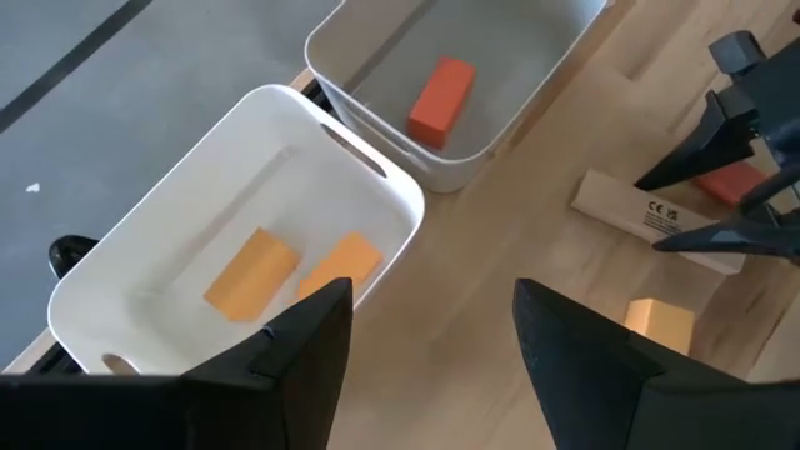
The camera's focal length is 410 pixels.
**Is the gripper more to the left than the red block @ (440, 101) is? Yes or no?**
yes

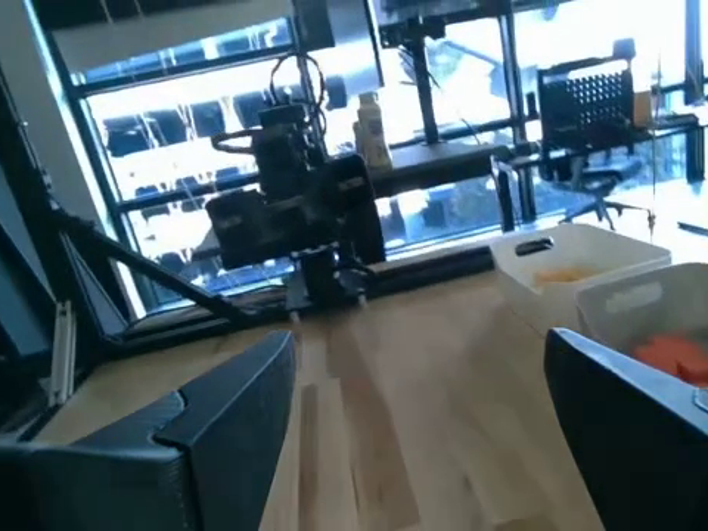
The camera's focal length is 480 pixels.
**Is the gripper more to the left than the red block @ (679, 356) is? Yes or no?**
yes

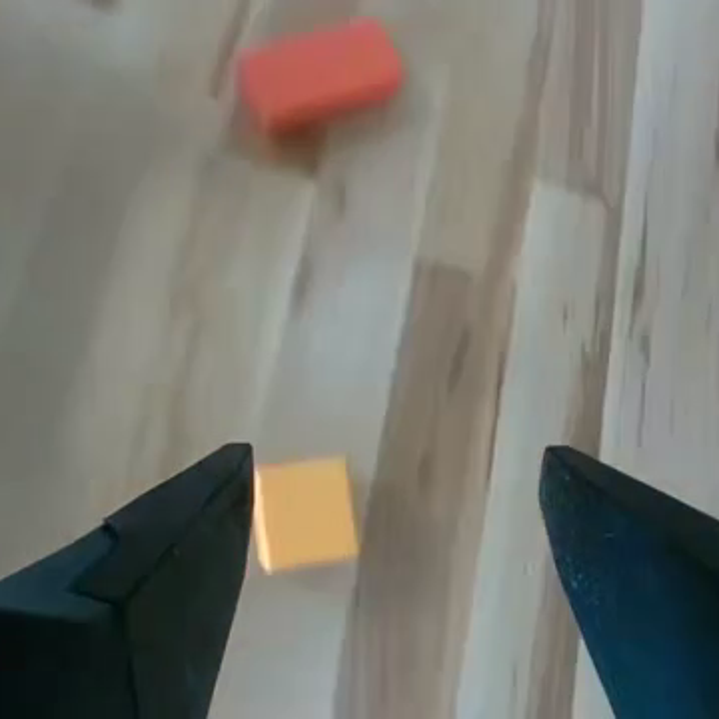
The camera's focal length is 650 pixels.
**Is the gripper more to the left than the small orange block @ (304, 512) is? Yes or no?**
no

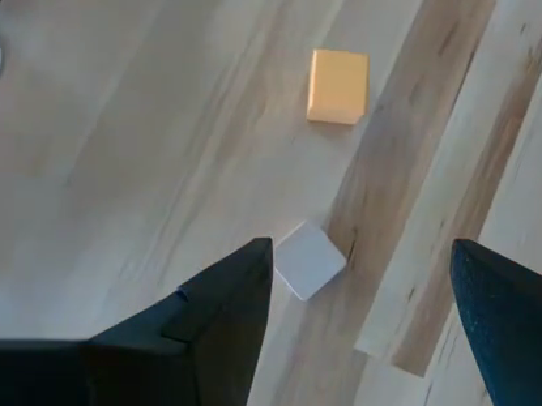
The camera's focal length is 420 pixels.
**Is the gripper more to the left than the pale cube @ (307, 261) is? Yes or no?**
no

